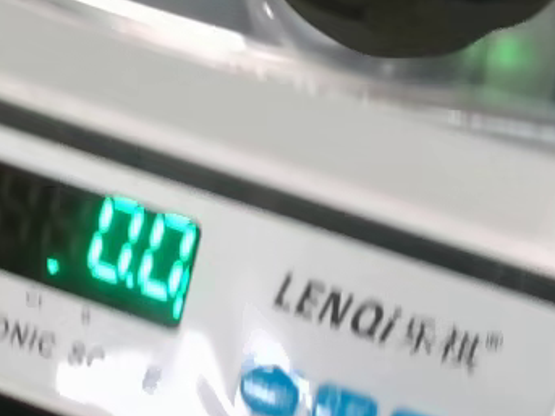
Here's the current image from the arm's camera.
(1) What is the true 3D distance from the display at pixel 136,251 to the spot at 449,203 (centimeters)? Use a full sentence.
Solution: Measured in 3D, the distance from the display at pixel 136,251 to the spot at 449,203 is 6.4 cm.
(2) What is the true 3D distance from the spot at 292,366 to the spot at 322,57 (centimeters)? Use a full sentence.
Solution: Measured in 3D, the distance from the spot at 292,366 to the spot at 322,57 is 6.3 cm.
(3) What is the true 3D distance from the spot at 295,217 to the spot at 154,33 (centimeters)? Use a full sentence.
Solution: Measured in 3D, the distance from the spot at 295,217 to the spot at 154,33 is 4.3 cm.
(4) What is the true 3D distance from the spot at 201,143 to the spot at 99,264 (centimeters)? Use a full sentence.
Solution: Measured in 3D, the distance from the spot at 201,143 to the spot at 99,264 is 3.5 cm.
